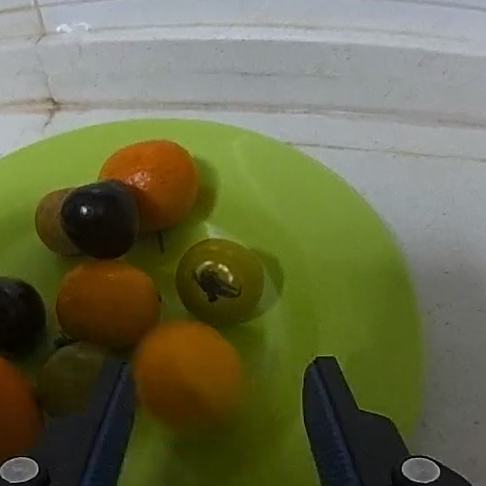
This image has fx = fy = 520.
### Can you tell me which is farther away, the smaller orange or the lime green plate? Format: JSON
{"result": "lime green plate"}

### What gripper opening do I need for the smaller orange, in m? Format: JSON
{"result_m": 0.036}

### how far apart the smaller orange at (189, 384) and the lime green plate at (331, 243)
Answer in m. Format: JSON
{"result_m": 0.076}

